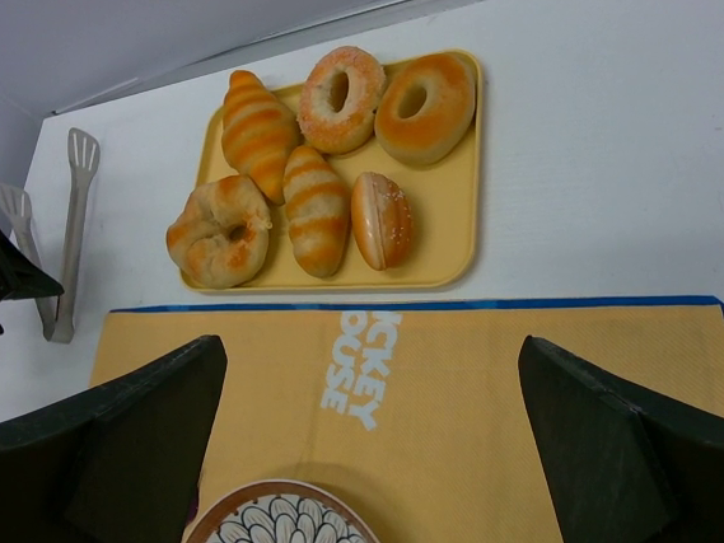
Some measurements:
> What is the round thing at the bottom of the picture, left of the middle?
A bowl or plate with a petal pattern
> Say the depth of the bread @ x=220, y=232. Answer in centimetres. Tell me briefly.
47.5 cm or so.
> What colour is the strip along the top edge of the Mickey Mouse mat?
Blue
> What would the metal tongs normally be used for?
They are used for gripping and picking up food.
